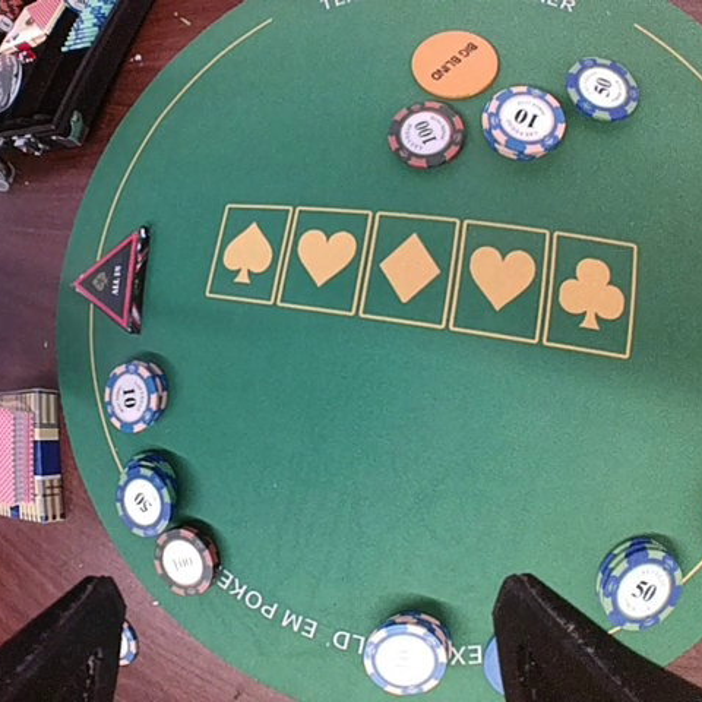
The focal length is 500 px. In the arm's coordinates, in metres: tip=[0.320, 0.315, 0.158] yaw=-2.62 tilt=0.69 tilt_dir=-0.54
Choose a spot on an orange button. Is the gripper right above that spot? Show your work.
Orange button: pixel (455, 65)
Spot straight below the gripper: (422, 509)
Error right in the image ≈ 0.040 m
Error up in the image ≈ 0.234 m
Image right, in the arm's axes = (cos(yaw), sin(yaw)) = (cos(-2.62), sin(-2.62)) = (-0.867, -0.498)
Image up, in the arm's axes = (-sin(yaw), cos(yaw)) = (0.498, -0.867)
Move = error right × image right + error up × image up = 0.040 × (-0.867, -0.498) + 0.234 × (0.498, -0.867) = (0.082, -0.223) m
Target = tip + move = (0.320, 0.315) + (0.082, -0.223) = (0.402, 0.092) m
Distance to move = √(0.082² + (-0.223)²) = 0.238 m
Lined up (within 0.02 m)? 0.238 ≥ 0.02, so no
